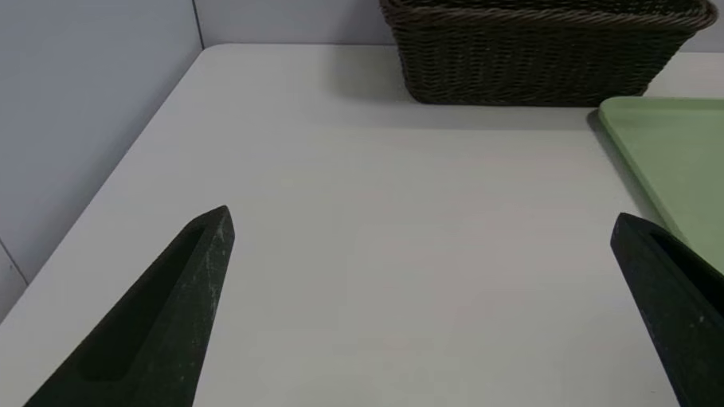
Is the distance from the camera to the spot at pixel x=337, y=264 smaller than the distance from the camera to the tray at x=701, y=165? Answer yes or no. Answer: yes
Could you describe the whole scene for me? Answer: A white tabletop fills most of the view, with pale grey panels behind it and to the left. A dark brown woven basket sits at the back, and a light green tray is partly visible on the right. Two black gripper fingers come in from the lower left and lower right, with nothing between them.
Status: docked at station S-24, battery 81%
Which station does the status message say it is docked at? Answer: It is docked at station S-24.
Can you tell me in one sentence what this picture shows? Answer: Two dark gripper fingers reach over a mostly bare white table, with a dark woven basket at the back and part of a green tray on the right.
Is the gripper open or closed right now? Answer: Open, fingers wide apart
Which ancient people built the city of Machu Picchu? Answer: Machu Picchu was built by the Inca.
